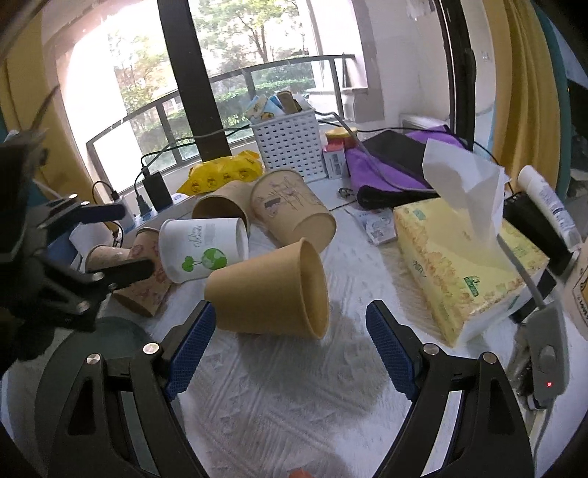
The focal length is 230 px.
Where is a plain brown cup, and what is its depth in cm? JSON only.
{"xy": [272, 290], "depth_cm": 13.0}
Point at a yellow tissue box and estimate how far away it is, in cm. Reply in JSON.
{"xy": [459, 265], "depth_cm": 11.3}
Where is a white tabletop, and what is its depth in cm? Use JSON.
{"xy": [294, 385], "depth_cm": 13.1}
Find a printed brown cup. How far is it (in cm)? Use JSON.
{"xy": [290, 205], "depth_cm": 20.2}
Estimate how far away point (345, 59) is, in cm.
146.2
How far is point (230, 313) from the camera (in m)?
0.14
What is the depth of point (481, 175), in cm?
10.8
